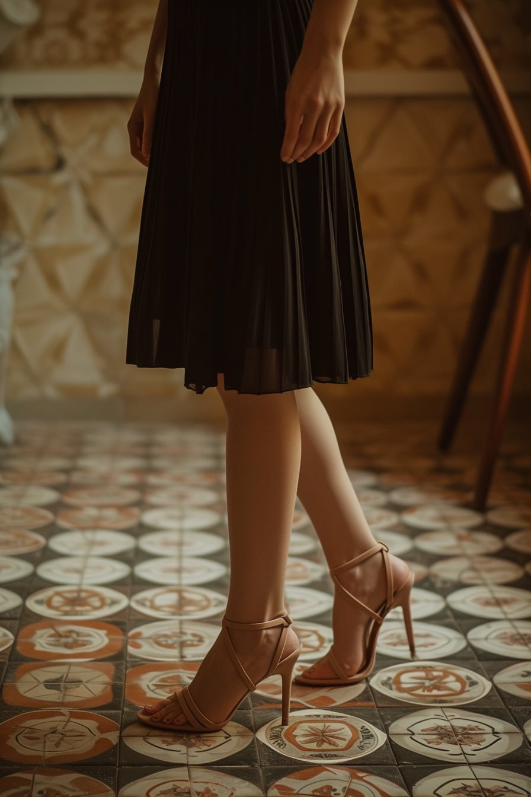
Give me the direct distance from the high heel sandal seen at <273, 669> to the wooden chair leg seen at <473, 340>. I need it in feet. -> 4.3
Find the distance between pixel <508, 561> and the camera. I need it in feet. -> 7.0
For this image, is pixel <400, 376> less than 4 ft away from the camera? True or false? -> False.
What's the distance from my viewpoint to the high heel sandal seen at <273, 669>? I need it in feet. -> 5.1
